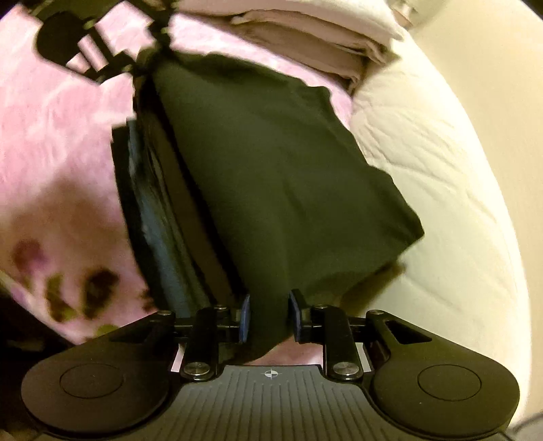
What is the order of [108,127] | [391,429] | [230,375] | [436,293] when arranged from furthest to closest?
[108,127], [436,293], [230,375], [391,429]

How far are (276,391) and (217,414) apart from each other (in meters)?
0.015

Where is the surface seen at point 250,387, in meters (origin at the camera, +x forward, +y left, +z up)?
(0.051, 0.003, -0.036)

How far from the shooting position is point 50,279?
0.670 ft

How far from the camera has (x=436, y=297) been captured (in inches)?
8.55

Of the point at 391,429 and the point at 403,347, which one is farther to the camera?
the point at 403,347

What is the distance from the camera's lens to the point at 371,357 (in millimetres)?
70

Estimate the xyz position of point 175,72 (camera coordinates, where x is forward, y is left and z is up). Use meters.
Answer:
(0.170, 0.074, 0.136)

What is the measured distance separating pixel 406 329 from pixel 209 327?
0.228ft

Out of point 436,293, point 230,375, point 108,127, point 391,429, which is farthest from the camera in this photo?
point 108,127

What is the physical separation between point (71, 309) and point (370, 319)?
0.282 meters

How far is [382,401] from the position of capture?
4.2cm

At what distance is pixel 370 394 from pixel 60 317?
0.957 feet

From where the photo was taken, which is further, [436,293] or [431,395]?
[436,293]

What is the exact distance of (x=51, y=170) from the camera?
25.0 cm

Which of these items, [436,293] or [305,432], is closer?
[305,432]

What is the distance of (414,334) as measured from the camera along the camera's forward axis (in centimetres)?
7.0

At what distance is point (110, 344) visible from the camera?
0.060 meters

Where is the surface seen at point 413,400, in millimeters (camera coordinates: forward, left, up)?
(40, -34, -37)

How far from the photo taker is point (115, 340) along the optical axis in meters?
0.065

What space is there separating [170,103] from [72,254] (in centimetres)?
20.7

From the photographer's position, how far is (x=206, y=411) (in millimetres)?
42

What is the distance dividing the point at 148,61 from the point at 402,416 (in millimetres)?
281
